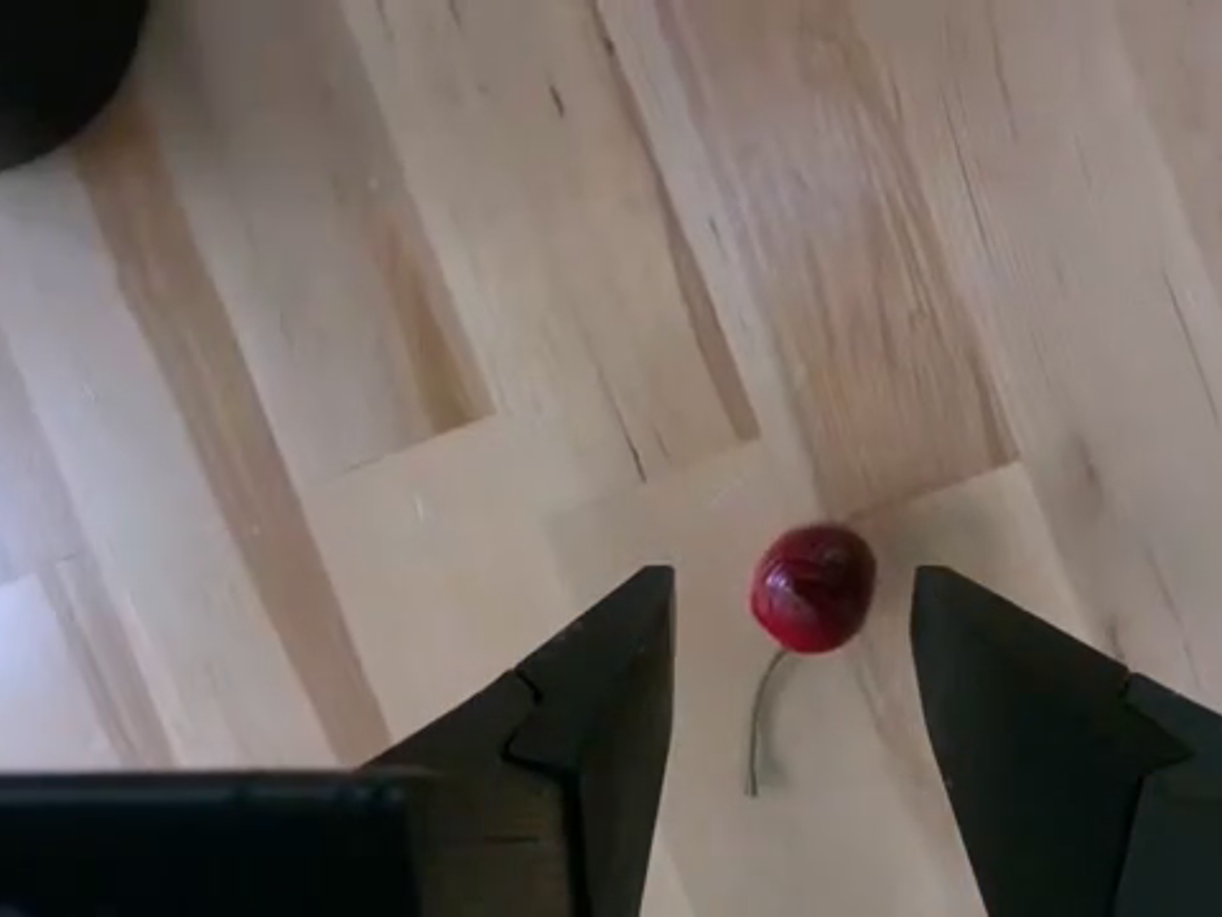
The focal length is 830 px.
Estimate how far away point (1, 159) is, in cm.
15.8
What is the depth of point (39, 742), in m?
0.169
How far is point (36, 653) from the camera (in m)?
0.168
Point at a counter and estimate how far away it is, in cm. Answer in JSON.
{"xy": [1136, 306], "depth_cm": 15.4}
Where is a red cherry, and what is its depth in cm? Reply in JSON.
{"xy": [810, 584], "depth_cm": 13.9}
